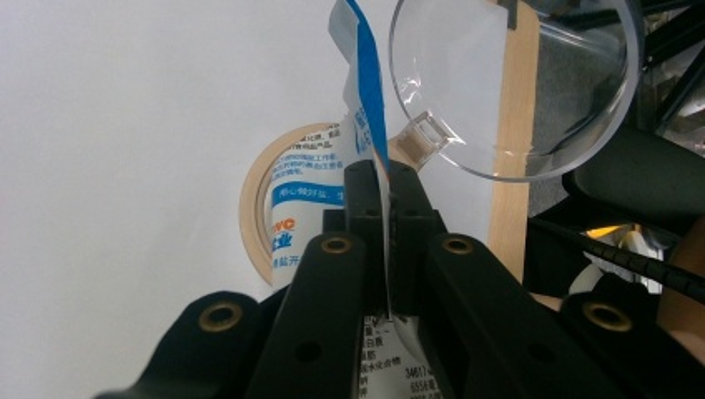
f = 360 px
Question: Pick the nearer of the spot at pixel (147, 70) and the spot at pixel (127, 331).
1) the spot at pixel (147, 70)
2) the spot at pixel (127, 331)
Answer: 2

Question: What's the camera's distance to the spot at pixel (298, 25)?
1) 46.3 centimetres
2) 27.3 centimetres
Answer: 2

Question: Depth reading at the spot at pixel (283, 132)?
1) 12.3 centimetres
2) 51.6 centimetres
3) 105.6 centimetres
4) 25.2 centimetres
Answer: 4

